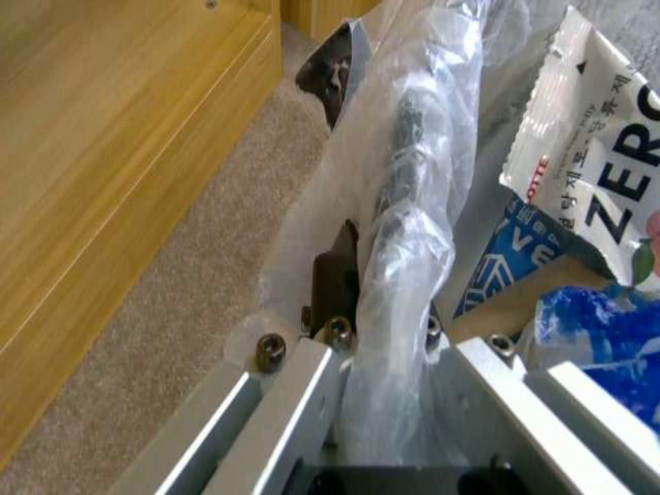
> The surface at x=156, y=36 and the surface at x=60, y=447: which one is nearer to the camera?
surface at x=60, y=447
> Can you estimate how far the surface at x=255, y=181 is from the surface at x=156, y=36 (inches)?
6.6
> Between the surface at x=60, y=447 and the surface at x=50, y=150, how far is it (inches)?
8.4
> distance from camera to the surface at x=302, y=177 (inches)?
17.5
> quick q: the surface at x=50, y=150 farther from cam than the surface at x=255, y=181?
No.
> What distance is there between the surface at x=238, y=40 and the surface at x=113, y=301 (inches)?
10.3
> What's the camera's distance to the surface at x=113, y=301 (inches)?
13.8
